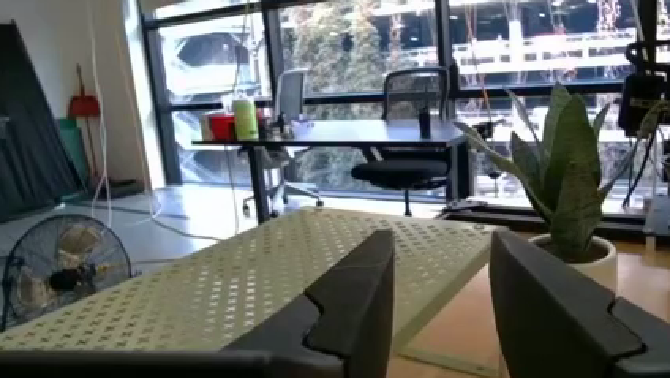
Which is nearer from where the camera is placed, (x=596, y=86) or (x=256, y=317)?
(x=256, y=317)

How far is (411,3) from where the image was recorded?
362.4 centimetres

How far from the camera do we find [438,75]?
10.868 ft

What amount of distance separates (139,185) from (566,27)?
410.0 cm

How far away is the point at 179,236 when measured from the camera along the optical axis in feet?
12.523

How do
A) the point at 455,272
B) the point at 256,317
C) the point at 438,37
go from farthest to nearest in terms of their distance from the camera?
1. the point at 438,37
2. the point at 455,272
3. the point at 256,317

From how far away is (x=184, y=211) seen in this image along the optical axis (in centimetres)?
445.3

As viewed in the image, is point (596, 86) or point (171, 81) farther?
point (171, 81)

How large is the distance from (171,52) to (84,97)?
2.928ft

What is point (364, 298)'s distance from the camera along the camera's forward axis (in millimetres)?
74

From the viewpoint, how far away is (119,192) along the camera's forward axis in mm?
5175

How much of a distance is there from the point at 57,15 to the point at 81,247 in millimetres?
3284

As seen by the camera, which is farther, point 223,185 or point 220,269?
point 223,185

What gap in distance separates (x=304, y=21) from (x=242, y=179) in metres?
1.450

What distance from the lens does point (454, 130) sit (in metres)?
2.373

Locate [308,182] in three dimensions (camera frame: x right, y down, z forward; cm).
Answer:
(-20.3, -5.6, 430.0)

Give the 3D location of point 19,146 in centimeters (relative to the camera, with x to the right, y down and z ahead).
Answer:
(-261.7, -36.5, 456.2)

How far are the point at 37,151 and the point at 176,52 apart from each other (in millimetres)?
1464

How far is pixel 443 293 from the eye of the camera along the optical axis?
314mm

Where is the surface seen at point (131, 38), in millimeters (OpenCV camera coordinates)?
(-1893, -1418, 4973)

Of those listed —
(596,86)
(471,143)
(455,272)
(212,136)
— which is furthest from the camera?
(596,86)

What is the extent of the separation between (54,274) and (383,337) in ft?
8.563

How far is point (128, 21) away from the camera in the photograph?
16.237ft
